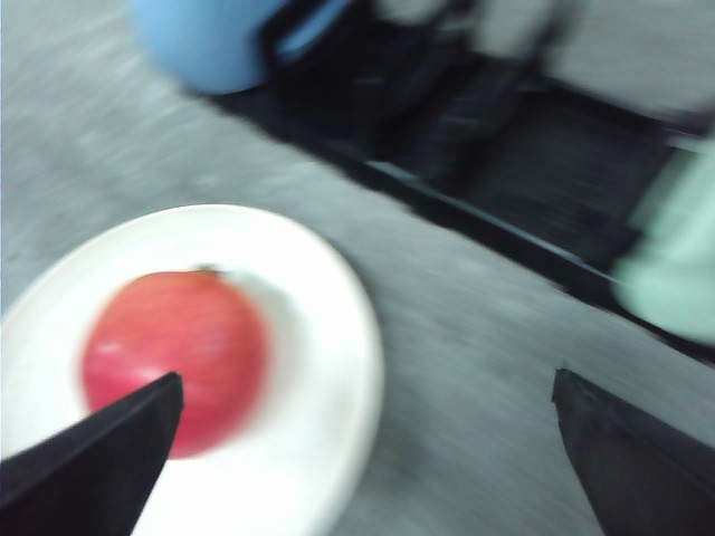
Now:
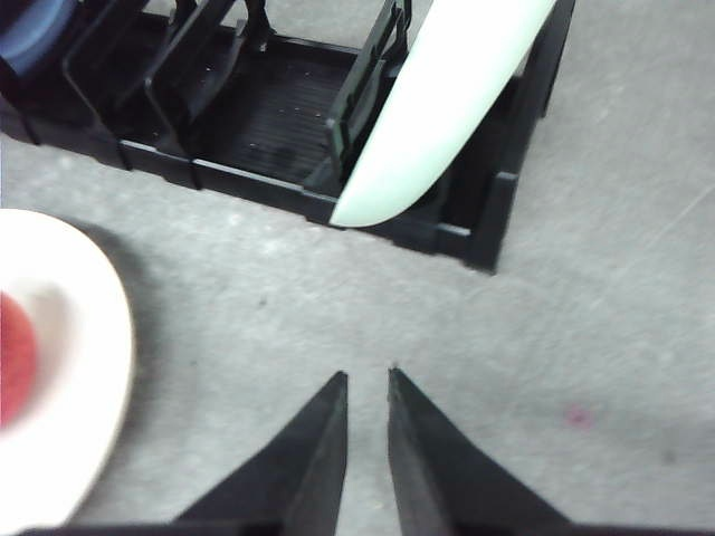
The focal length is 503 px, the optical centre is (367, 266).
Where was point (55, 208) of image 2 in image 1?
[293, 212]
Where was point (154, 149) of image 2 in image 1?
[410, 178]
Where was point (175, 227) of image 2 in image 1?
[411, 261]
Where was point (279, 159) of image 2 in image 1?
[534, 213]
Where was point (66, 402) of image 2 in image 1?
[284, 418]
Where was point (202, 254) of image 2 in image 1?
[437, 297]
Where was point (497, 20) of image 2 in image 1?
out of view
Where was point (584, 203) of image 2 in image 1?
out of view
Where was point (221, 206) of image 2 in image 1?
[461, 249]
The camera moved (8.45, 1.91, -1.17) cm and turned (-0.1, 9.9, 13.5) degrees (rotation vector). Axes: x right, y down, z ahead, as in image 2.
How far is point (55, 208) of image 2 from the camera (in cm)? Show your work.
Match in image 1: (293, 212)
Lens distortion: small
Without the rotation = (293, 212) rotated by (0.1, -9.9, -13.5) degrees = (190, 239)
Parallax in x = 190 - 55 = 135 px
Pixels from centre = 190 - 367 = -177 px
Depth = (focal length · move right - pixels from centre · move ahead) / parallax = (503 · 8.45 - (-177) · (-1.17)) / 135 = (4250.35 - 207.09) / 135 = 4043.26 / 135 = 30.0 cm
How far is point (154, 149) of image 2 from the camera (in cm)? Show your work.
Match in image 1: (410, 178)
Lens distortion: small
Without the rotation = (410, 178) rotated by (0.1, -9.9, -13.5) degrees = (302, 179)
Parallax in x = 302 - 154 = 148 px
Pixels from centre = 302 - 367 = -65 px
Depth = (focal length · move right - pixels from centre · move ahead) / parallax = (503 · 8.45 - (-65) · (-1.17)) / 148 = (4250.35 - 76.05) / 148 = 4174.3 / 148 = 28.2 cm
